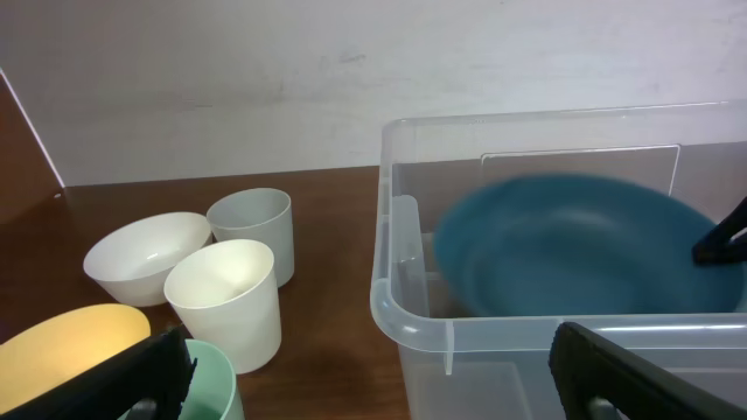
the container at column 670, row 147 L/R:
right
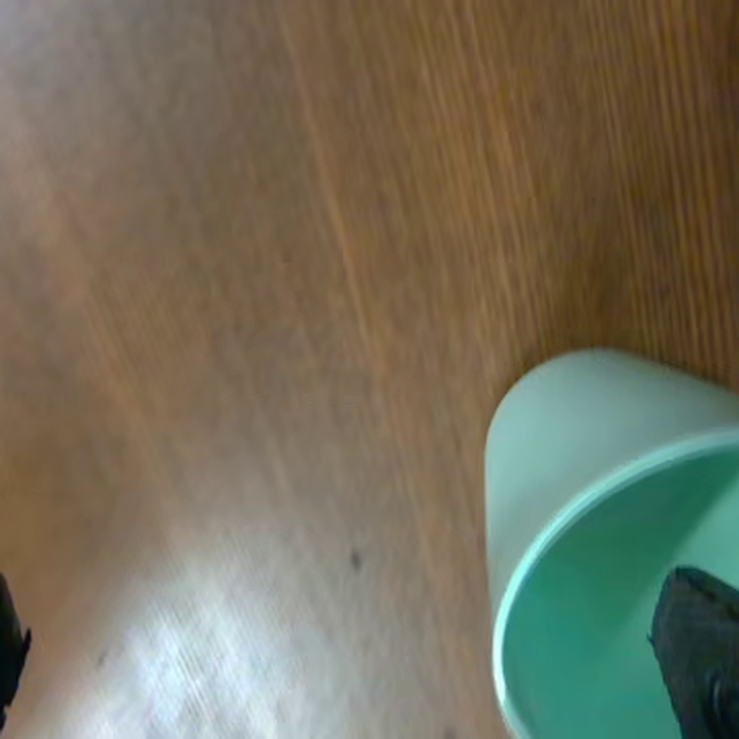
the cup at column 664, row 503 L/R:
right
